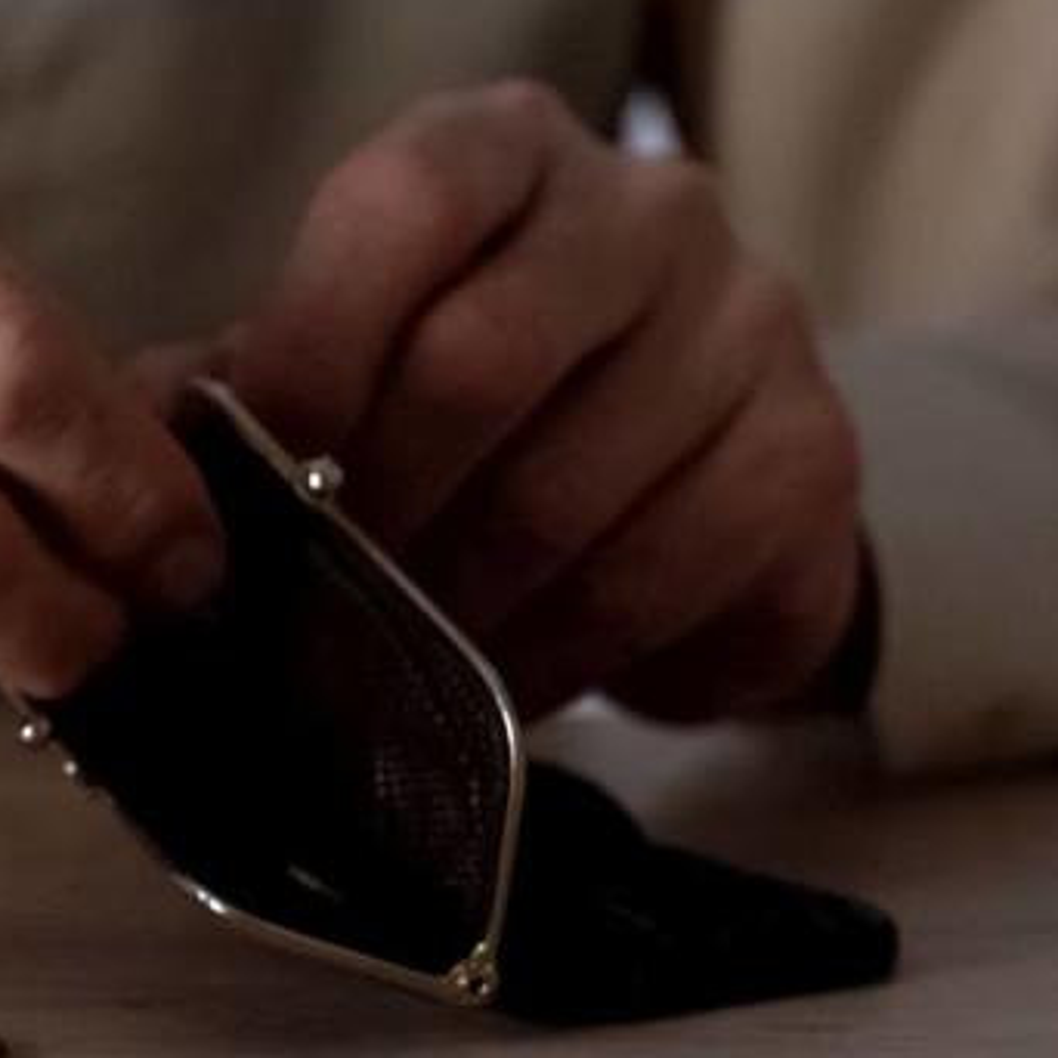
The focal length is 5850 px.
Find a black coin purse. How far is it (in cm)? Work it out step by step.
Pixel: (409, 787)
Opposite edges: (143, 626), (855, 985)
Size in pixels = sqrt((855 - 143)**2 + (985 - 626)**2) = 797 px
Real size ~ 9.2 cm
Depth = focal length * real size / size in pixels = 5850 * 9.2 / 797 = 67.5 cm
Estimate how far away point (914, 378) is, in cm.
88.1
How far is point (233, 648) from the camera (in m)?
0.693
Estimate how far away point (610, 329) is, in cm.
75.7
